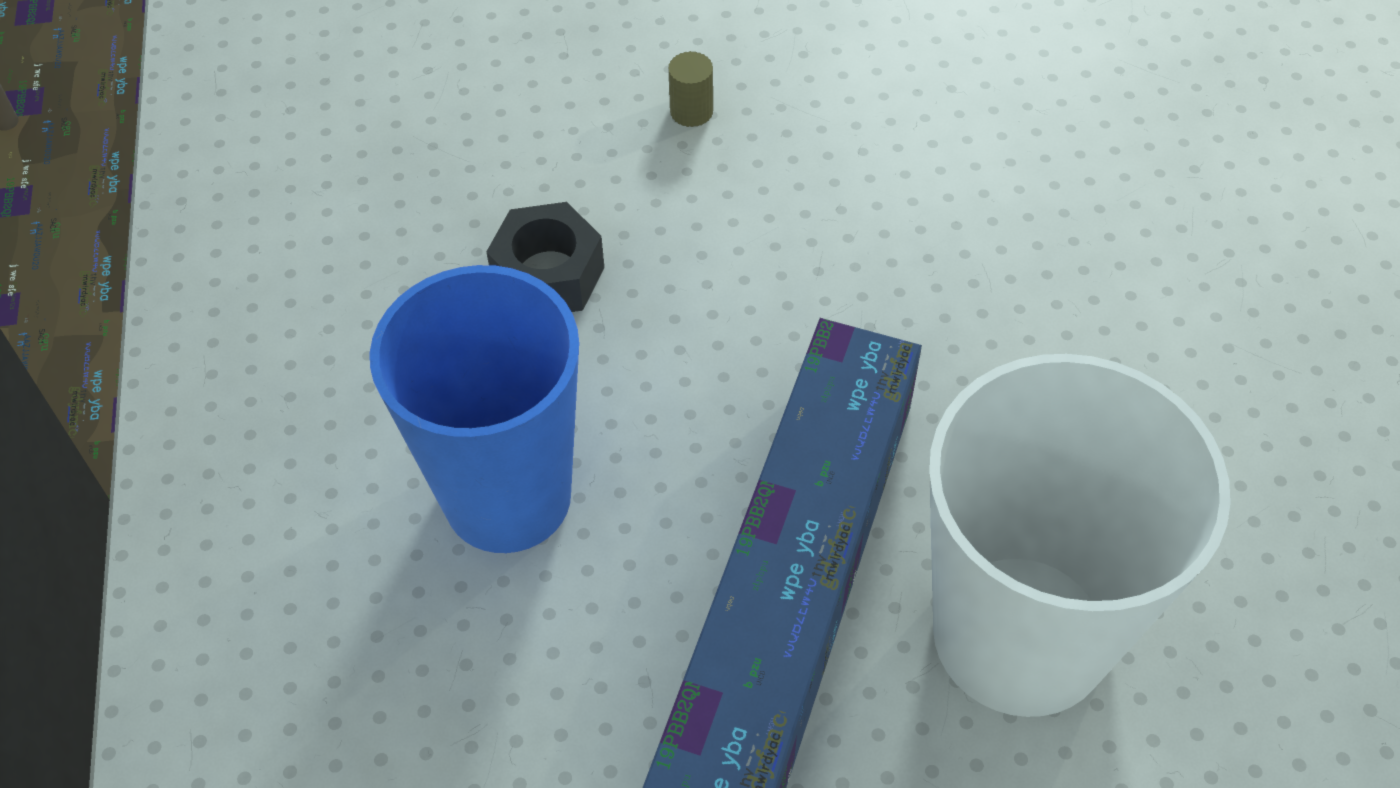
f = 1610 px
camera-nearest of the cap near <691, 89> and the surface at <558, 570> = surface at <558, 570>
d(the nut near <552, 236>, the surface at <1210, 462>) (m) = 0.278
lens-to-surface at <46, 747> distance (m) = 1.294
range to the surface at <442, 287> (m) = 0.518
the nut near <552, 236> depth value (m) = 0.632
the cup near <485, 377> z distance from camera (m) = 0.556
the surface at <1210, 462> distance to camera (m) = 0.462
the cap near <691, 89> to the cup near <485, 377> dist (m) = 0.171
